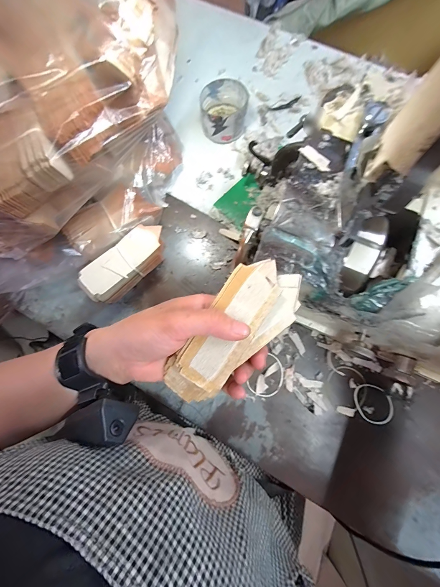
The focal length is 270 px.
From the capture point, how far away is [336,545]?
0.90 m

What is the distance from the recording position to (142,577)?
157 mm

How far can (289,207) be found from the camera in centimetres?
25.6

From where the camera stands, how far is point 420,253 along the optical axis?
9.82 inches

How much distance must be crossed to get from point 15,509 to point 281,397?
280mm

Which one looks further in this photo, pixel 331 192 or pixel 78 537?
pixel 331 192

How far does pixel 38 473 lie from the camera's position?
0.19 m

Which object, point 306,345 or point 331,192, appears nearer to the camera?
point 331,192

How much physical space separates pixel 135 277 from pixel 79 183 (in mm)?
126

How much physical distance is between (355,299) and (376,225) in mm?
72

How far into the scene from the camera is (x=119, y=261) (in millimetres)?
330

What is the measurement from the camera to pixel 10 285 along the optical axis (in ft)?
1.13

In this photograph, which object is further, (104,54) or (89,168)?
(89,168)

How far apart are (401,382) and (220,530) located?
240 millimetres

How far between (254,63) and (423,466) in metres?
0.64

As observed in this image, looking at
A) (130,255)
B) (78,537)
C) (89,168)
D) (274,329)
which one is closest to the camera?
(78,537)

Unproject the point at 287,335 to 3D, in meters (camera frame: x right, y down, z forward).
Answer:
(0.092, 0.057, 0.376)

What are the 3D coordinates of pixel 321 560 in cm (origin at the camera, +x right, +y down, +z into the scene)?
(33.5, 87.8, 93.7)

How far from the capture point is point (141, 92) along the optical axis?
0.28m

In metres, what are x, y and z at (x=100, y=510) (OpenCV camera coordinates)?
(-0.074, 0.134, 0.174)

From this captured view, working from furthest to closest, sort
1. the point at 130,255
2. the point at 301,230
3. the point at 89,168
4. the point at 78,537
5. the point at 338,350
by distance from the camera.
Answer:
the point at 338,350, the point at 130,255, the point at 89,168, the point at 301,230, the point at 78,537

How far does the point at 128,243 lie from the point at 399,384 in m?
0.35

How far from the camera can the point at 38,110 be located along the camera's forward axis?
0.825ft
